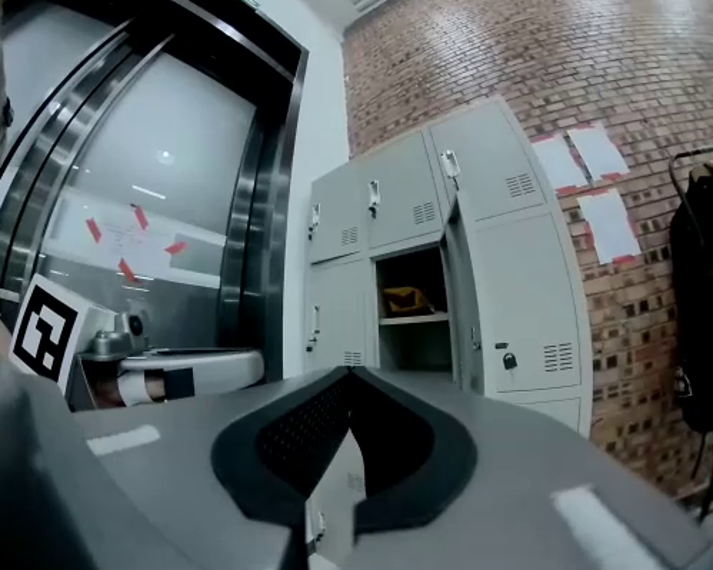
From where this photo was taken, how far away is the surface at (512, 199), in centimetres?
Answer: 48.8
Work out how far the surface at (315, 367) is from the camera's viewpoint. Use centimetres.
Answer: 81.2
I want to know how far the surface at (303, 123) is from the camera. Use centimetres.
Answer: 106.1
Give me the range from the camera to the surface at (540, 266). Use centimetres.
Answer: 43.7
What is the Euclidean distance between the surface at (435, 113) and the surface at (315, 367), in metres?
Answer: 1.581
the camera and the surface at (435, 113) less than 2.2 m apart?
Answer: yes
